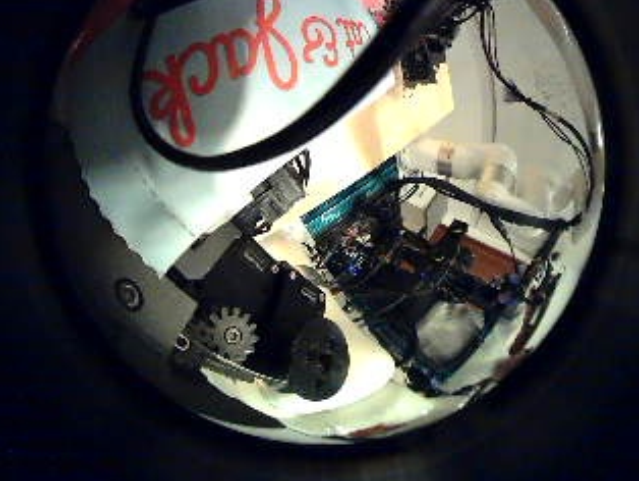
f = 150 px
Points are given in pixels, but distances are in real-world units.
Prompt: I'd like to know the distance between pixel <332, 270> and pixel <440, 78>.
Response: 81.1 cm

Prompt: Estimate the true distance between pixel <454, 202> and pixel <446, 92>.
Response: 118.1 cm

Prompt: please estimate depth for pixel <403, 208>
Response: 117.6 cm

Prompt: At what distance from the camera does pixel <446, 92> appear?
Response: 26.6 cm

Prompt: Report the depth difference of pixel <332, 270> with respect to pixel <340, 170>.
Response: 37.0 cm

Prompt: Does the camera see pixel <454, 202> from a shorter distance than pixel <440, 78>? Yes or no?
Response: No

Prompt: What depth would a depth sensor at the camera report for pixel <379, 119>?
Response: 22.9 cm

